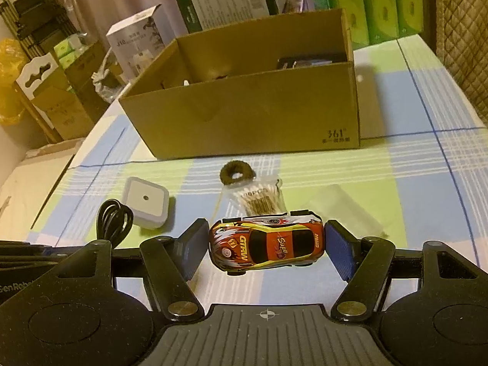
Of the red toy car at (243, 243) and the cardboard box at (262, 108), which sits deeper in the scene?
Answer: the cardboard box
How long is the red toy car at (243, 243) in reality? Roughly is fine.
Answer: about 5 cm
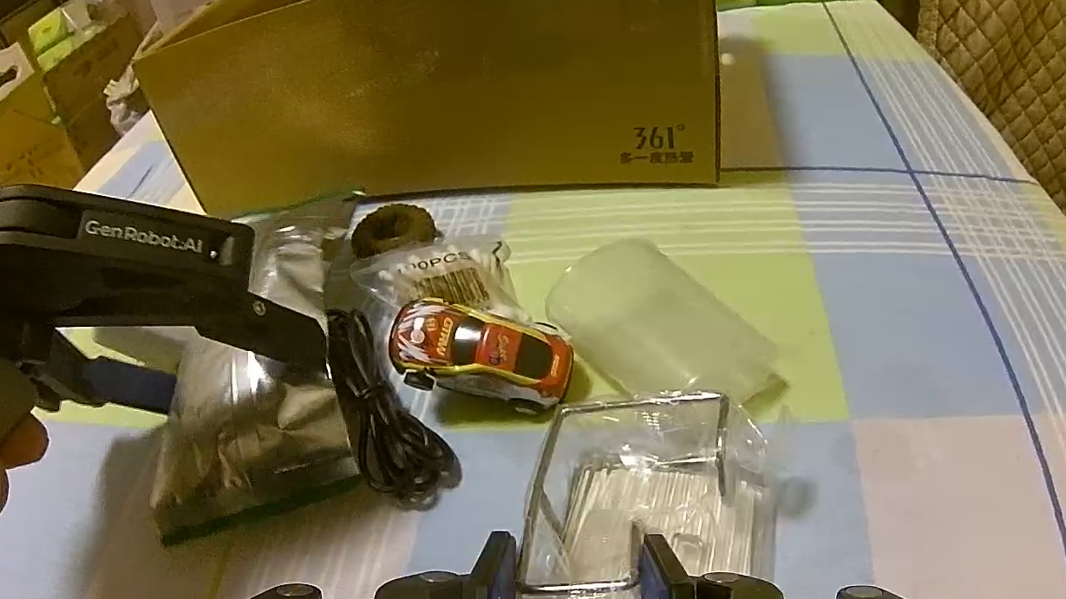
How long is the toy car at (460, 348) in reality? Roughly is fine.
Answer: about 7 cm
